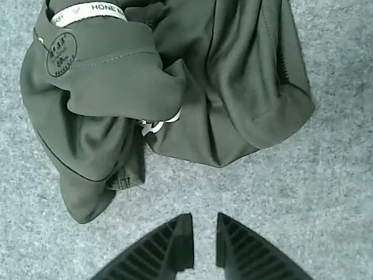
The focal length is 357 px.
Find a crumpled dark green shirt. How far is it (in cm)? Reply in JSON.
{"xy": [199, 83], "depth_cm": 20.5}
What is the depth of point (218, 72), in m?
0.20
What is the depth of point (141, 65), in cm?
17.1
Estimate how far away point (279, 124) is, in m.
0.20
